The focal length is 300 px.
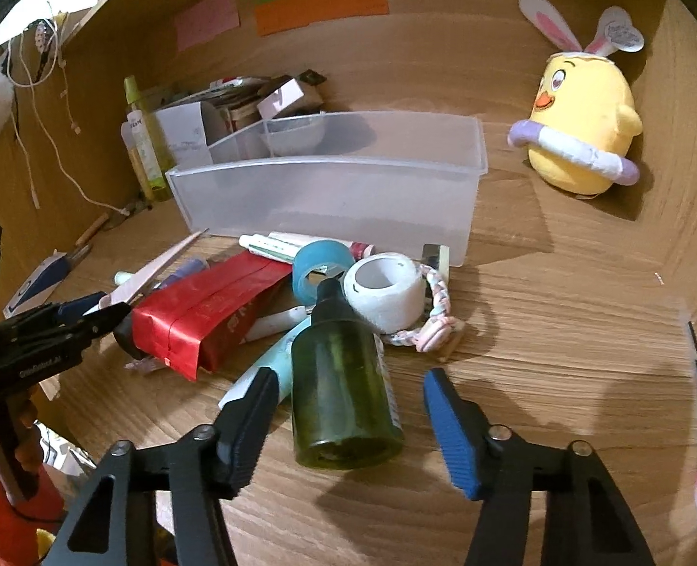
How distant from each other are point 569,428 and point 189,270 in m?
0.25

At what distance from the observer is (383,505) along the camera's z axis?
0.09 m

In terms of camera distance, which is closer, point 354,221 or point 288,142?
point 354,221

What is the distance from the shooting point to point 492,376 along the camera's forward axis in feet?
0.43

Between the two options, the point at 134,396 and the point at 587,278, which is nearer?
the point at 134,396

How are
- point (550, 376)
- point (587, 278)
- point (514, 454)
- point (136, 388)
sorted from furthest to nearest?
1. point (587, 278)
2. point (136, 388)
3. point (550, 376)
4. point (514, 454)

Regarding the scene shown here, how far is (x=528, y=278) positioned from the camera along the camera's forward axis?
0.18 m

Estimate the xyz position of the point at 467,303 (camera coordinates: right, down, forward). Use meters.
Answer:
(0.072, 0.012, 0.169)

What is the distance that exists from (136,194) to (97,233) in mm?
112

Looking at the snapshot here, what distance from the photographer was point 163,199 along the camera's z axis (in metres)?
0.39

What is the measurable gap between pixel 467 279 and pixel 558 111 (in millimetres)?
216

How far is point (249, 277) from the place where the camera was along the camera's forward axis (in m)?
0.18

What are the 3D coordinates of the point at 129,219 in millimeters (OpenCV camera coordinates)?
(-351, -108, 376)

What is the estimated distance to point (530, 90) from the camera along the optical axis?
0.29 m

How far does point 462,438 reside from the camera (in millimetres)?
68

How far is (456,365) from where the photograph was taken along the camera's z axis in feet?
0.46

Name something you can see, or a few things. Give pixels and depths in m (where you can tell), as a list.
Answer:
- wooden desk [547,318]: 0.151 m
- frosted translucent plastic bin [326,198]: 0.193 m
- back panel [451,53]

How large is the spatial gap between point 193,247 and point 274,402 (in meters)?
0.22
